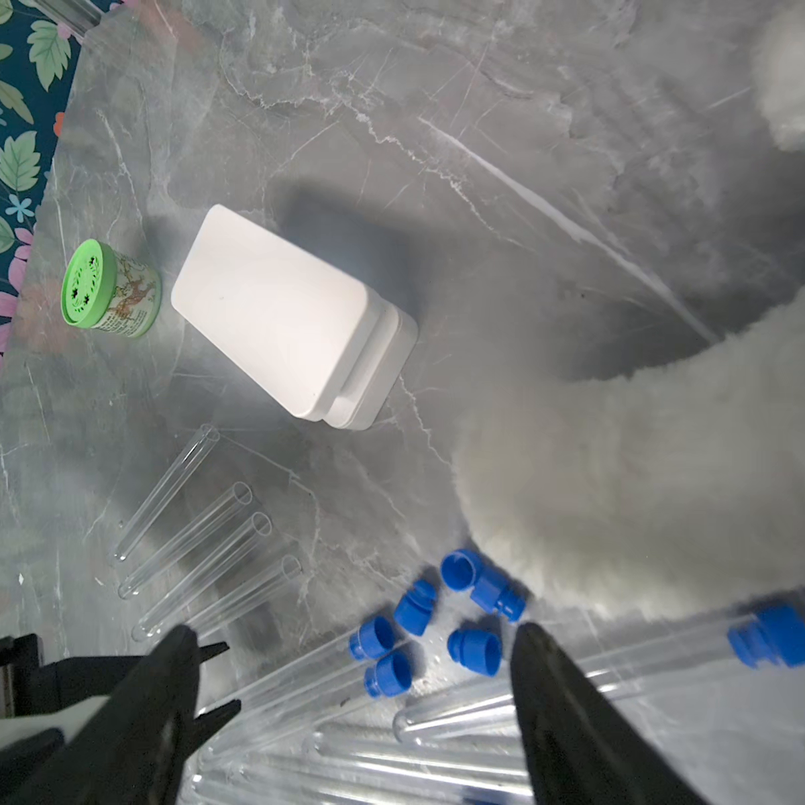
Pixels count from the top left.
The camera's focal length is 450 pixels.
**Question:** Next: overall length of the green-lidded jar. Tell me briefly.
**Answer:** I'd say 0.085 metres.

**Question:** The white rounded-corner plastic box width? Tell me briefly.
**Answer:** Looks like 0.064 metres.

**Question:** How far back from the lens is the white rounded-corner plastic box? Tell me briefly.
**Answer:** The depth is 0.221 metres.

